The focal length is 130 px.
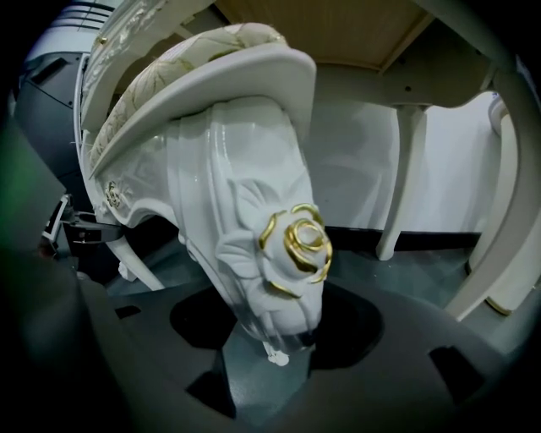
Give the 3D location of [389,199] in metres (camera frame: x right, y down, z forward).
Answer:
(0.435, -0.052, 0.381)

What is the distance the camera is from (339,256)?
468 millimetres

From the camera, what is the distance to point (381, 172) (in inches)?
14.03

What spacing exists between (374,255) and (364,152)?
406 mm

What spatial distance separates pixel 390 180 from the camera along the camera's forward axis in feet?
1.17

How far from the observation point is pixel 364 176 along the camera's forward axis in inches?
14.99

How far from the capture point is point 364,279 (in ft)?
1.16

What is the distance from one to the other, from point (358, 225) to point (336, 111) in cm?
42.3

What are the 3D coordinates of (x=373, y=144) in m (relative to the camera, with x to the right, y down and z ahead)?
(0.331, -0.229, 0.330)

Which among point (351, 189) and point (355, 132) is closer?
point (355, 132)

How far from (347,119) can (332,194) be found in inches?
10.23

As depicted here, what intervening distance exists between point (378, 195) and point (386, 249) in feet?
0.67

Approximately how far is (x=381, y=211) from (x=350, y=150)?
26.3cm

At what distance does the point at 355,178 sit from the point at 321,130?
0.20 meters

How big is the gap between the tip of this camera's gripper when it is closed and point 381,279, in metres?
0.48

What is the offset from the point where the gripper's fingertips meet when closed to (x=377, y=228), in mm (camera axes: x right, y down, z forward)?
(433, 11, 331)

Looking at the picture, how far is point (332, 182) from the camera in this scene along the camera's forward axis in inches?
16.63

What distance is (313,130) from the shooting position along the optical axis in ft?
1.21

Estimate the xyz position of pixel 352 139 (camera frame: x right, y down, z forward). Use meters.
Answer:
(0.260, -0.242, 0.344)

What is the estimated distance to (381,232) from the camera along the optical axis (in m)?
0.42

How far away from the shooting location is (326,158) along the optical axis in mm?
395

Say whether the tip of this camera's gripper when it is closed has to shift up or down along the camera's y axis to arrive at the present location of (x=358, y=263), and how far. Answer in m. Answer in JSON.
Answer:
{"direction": "down", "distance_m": 0.141}

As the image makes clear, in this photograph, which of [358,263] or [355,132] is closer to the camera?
[355,132]
